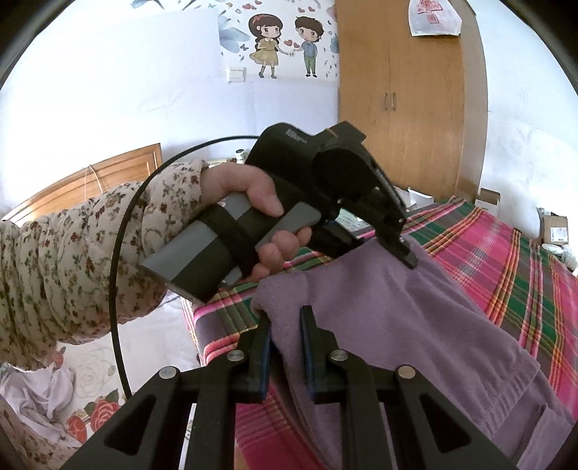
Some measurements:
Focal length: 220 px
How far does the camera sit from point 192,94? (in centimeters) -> In this image, the depth of point 192,94 is roughly 80 cm.
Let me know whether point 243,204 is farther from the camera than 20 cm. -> no
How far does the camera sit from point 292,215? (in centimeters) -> Point 292,215 is at a depth of 13 cm.
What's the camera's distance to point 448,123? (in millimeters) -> Point 448,123 lies at roughly 643 mm from the camera.
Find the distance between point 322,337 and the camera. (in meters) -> Point 322,337 is at a depth of 0.08 m.
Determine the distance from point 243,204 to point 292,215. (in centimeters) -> distance from point 243,204 to point 292,215 is roughly 3 cm
